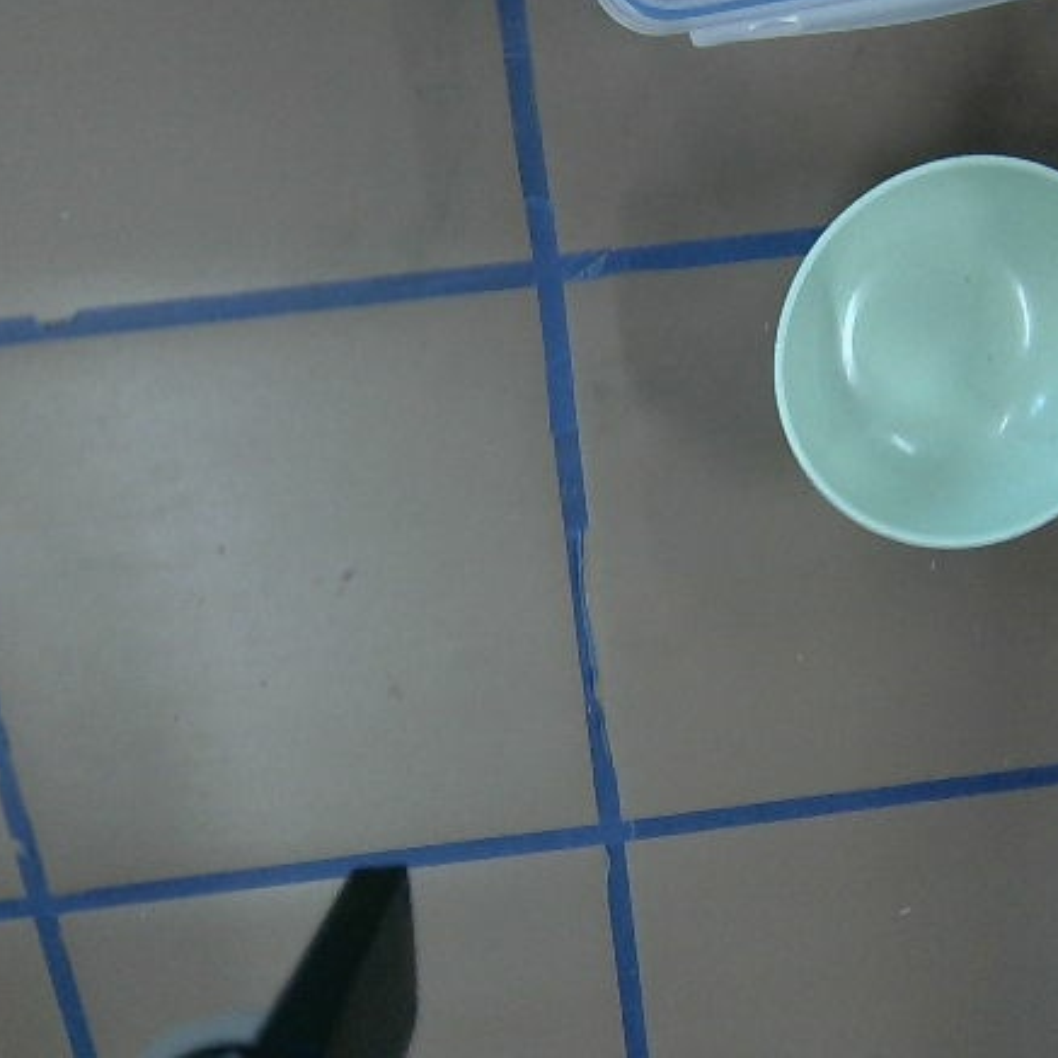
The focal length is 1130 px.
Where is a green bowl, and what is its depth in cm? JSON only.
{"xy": [967, 332], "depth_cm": 44.2}
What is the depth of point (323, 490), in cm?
44.3
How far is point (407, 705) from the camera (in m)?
0.47
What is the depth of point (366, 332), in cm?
42.9
